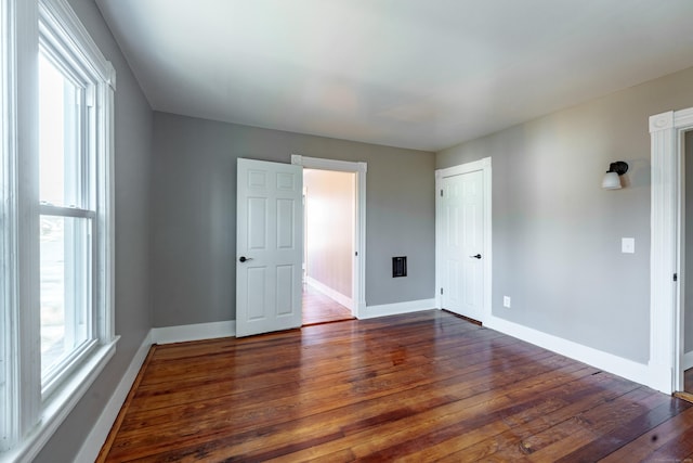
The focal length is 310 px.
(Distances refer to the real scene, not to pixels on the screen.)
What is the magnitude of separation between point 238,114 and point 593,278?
3.86m

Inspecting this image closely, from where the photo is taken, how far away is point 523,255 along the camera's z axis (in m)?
3.46

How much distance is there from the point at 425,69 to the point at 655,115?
1.87 meters

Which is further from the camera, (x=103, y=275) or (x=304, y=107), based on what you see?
(x=304, y=107)

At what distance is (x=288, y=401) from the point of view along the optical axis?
2223mm

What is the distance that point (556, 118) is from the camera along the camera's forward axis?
3.12m

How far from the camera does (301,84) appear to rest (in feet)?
8.46

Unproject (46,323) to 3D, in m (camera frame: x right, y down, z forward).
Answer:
(-1.29, 0.39, 1.31)

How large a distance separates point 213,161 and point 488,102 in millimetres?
2961

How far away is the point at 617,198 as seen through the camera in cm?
266

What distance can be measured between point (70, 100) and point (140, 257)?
1.51 m

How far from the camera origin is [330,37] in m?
1.97

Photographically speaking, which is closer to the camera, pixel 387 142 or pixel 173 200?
pixel 173 200

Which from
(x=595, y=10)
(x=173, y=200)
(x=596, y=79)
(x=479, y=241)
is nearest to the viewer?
(x=595, y=10)

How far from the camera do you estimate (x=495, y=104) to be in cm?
298

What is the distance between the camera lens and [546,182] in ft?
10.6

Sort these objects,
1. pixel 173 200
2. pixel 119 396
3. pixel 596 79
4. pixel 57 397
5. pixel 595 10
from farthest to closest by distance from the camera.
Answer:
pixel 173 200
pixel 596 79
pixel 119 396
pixel 595 10
pixel 57 397

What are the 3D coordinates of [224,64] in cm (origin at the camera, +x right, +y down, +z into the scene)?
(-92, -126, 230)

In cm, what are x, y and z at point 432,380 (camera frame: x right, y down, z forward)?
(72, 123, 255)

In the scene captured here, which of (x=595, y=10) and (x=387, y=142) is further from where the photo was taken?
(x=387, y=142)

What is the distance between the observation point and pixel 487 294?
3.87m

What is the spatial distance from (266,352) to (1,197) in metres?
2.52

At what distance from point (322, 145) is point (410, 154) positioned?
142 cm
